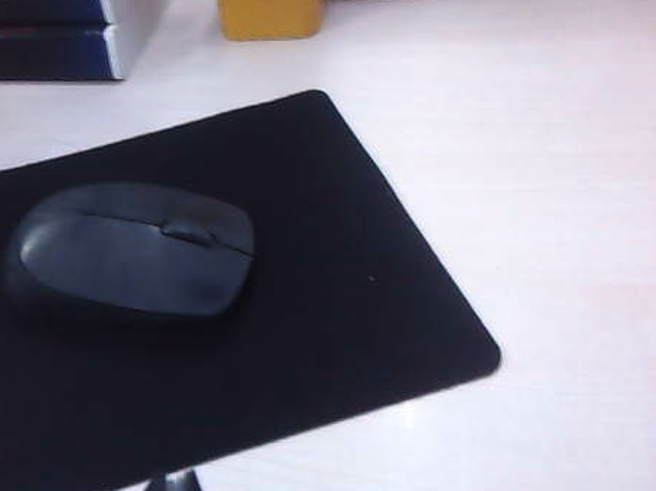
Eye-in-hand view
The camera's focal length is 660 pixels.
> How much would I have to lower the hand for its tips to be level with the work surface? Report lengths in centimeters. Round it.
approx. 10 centimetres
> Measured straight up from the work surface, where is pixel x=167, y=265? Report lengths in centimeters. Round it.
approx. 3 centimetres
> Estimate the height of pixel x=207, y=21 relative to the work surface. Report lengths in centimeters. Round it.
approx. 0 centimetres
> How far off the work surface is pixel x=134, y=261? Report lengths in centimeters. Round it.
approx. 3 centimetres
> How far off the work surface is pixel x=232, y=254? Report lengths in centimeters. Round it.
approx. 2 centimetres
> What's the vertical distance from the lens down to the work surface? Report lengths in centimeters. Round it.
approx. 20 centimetres
